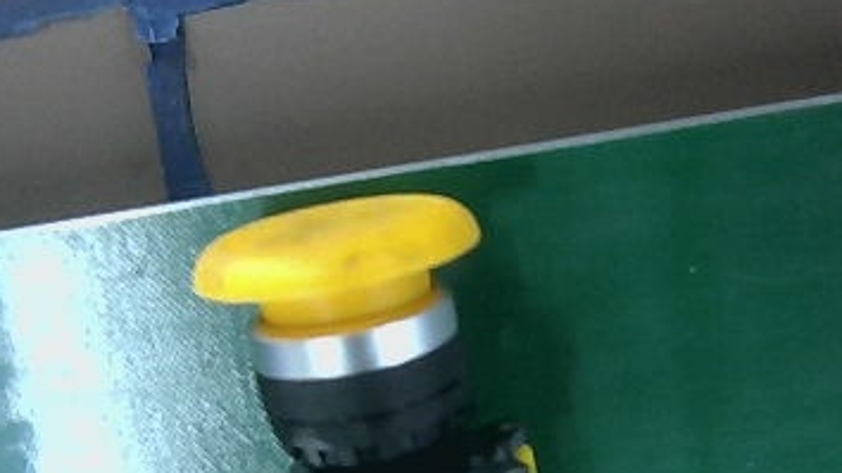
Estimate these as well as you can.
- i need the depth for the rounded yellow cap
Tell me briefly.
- 14.6 cm or so.
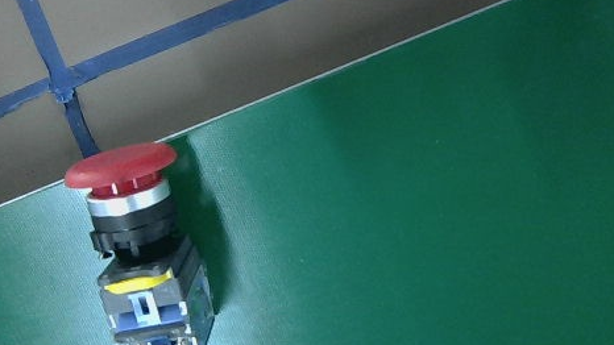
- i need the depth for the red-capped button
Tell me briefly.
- 21.5 cm or so.
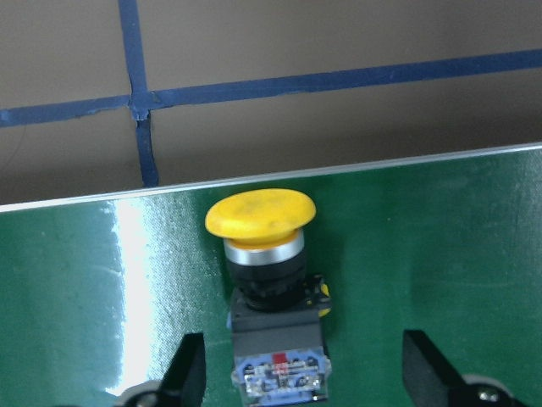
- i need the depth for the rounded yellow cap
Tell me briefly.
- 14.5 cm or so.
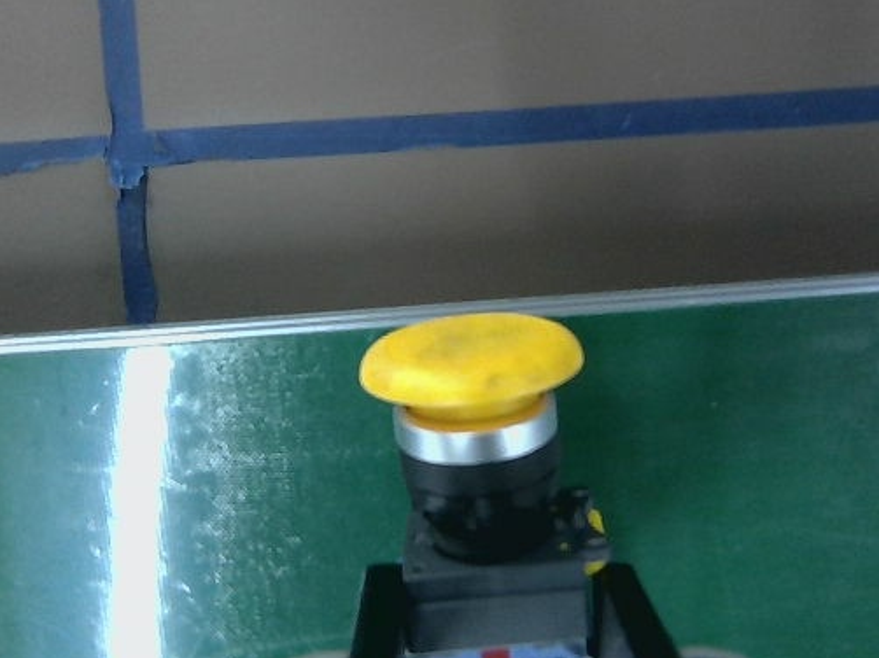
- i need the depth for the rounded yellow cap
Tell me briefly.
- 14.1 cm or so.
